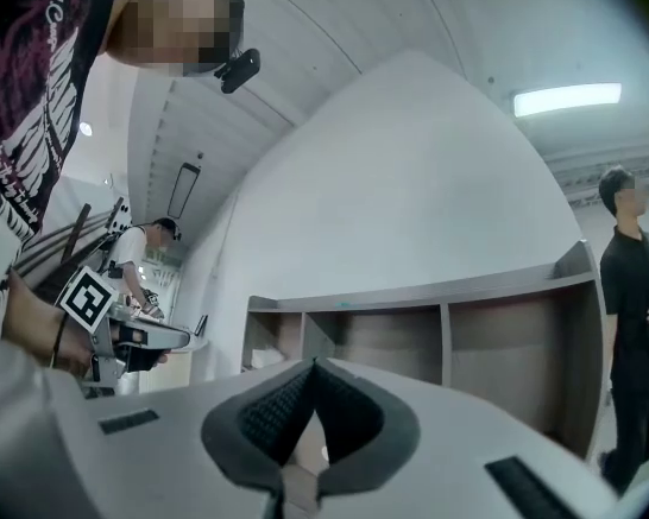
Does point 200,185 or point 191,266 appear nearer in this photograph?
point 200,185

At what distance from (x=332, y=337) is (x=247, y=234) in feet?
3.271

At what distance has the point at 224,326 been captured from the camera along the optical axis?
3.427 ft

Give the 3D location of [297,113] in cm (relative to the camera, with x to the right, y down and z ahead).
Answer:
(-19.0, -111.2, 115.6)

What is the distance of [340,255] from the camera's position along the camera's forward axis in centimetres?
58.7

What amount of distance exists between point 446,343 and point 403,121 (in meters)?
0.774

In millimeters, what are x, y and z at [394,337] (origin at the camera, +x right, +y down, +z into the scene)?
(168, 186, 393)

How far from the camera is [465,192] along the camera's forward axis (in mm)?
382

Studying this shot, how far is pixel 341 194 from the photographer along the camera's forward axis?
68.3 centimetres

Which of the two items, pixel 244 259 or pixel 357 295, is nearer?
pixel 357 295

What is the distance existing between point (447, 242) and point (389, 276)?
0.542ft

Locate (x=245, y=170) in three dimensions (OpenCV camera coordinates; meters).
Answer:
(-0.910, -1.055, 1.889)

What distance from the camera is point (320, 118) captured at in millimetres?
1096

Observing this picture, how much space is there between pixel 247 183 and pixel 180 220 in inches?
78.12

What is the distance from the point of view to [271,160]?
1428 millimetres

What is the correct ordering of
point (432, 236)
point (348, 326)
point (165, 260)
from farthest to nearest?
point (165, 260) > point (348, 326) > point (432, 236)

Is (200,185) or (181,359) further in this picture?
(200,185)

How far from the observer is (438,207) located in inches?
16.62

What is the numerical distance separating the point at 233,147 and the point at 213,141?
8.79 inches

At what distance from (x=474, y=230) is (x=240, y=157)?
7.005 ft

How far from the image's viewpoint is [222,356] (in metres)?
0.944

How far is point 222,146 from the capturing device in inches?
61.93

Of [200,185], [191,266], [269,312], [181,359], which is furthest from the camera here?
[191,266]
